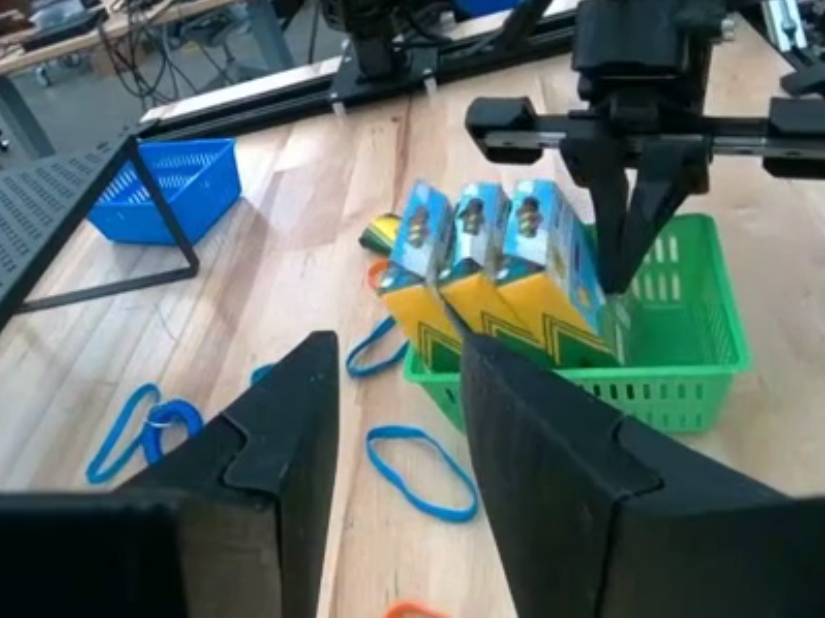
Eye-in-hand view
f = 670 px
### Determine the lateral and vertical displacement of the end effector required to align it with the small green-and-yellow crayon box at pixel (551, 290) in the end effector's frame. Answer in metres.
0.081 metres to the right, 0.061 metres down

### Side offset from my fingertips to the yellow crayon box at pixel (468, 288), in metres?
0.046 metres to the right

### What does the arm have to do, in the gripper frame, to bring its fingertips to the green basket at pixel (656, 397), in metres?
0.129 metres to the right, 0.107 metres down, 0.160 metres forward

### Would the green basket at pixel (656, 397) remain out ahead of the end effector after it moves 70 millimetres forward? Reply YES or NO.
YES

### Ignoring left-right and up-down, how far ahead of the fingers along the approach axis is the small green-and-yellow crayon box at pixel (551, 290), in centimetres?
17.4 centimetres

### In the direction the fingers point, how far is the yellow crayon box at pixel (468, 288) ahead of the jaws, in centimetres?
18.3 centimetres

